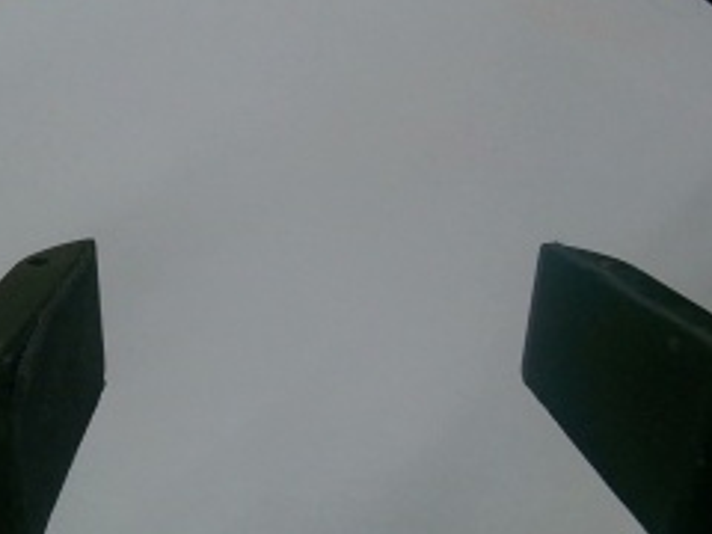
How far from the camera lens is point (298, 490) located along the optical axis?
0.755 ft

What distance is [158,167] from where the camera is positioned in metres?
0.268

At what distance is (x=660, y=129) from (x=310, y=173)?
22.7 centimetres

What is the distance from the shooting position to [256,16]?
33.1cm

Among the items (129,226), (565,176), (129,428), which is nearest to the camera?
(129,428)

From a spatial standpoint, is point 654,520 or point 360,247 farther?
point 360,247

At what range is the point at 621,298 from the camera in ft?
0.294

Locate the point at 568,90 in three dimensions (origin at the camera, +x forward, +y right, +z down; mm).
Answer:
(393, 118, -101)

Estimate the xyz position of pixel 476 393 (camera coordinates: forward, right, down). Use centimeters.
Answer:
(27.8, 4.8, 5.3)

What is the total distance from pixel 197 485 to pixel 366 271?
11.6 cm

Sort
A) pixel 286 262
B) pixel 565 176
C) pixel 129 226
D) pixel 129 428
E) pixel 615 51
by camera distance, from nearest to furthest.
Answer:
pixel 129 428 < pixel 129 226 < pixel 286 262 < pixel 565 176 < pixel 615 51

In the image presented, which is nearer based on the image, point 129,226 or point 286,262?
point 129,226

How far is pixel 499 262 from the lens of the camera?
0.316 meters

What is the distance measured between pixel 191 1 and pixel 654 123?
27.4cm

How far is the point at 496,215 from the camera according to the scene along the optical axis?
12.96 inches

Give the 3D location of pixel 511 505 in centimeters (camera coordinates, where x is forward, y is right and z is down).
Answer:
(26.1, 5.9, 9.3)

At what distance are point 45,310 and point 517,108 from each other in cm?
33.5

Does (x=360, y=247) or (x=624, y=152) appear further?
(x=624, y=152)

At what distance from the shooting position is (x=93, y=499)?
0.202 m

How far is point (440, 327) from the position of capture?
11.27 inches

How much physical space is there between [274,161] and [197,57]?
0.066m

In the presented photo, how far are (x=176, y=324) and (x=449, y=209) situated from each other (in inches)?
5.74

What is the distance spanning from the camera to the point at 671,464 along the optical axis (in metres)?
0.081
